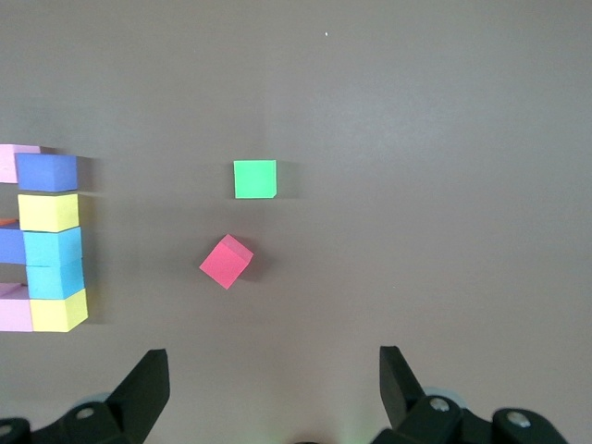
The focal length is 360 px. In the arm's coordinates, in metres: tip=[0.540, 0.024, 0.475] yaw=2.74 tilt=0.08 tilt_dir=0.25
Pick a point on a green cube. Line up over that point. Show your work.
Green cube: pixel (255, 182)
Where the gripper would land: (306, 213)
Gap right in the image ≈ -0.079 m
Gap up in the image ≈ 0.058 m
Image right, in the arm's axes = (cos(yaw), sin(yaw)) = (cos(2.74), sin(2.74)) = (-0.920, 0.391)
Image up, in the arm's axes = (-sin(yaw), cos(yaw)) = (-0.391, -0.920)
Move = gap right × image right + gap up × image up = -0.079 × (-0.920, 0.391) + 0.058 × (-0.391, -0.920) = (0.050, -0.084) m
Target = tip + move = (0.540, 0.024) + (0.050, -0.084) = (0.590, -0.060) m
Length of the move = √(0.050² + (-0.084)²) = 0.098 m
Lined up before moving (within 0.02 m)? 0.098 ≥ 0.02, so no
